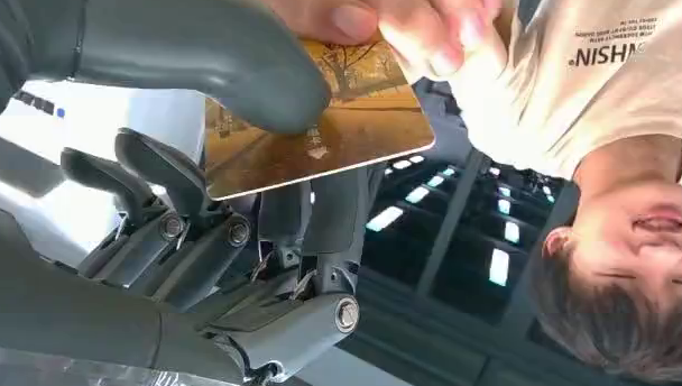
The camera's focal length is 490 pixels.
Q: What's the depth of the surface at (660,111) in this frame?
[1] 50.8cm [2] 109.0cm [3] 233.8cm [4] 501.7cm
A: 1
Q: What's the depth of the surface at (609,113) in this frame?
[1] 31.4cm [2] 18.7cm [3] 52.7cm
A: 3
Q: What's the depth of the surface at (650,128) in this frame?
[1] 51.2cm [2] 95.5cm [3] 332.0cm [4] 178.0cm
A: 1
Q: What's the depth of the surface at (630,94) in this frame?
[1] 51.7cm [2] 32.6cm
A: 1
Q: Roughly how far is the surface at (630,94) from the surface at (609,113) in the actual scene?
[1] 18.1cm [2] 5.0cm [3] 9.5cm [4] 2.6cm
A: 4
